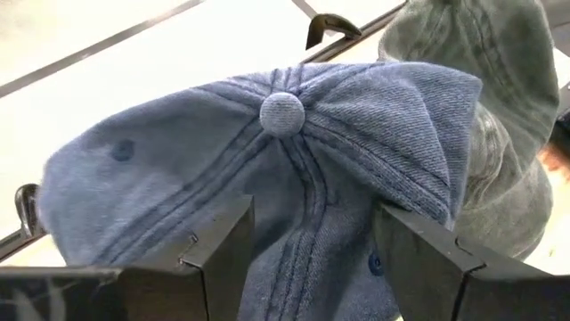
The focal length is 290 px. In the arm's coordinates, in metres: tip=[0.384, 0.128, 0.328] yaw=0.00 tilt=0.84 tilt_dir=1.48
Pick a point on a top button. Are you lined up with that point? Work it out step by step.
Top button: pixel (282, 113)
Spot straight below the gripper: (313, 213)
Error right in the image ≈ -0.014 m
Error up in the image ≈ 0.030 m
Image right, in the arm's axes = (cos(yaw), sin(yaw)) = (cos(0.00), sin(0.00)) = (1.000, 0.000)
Image up, in the arm's axes = (-sin(yaw), cos(yaw)) = (0.000, 1.000)
Move = error right · image right + error up · image up = -0.014 · (1.000, 0.000) + 0.030 · (0.000, 1.000) = (-0.014, 0.030) m
Goal = tip + move = (0.384, 0.128) + (-0.014, 0.030) = (0.370, 0.158) m
Distance to move = √((-0.014)² + 0.030²) = 0.033 m
Lined up (within 0.02 m)? 0.033 ≥ 0.02, so no
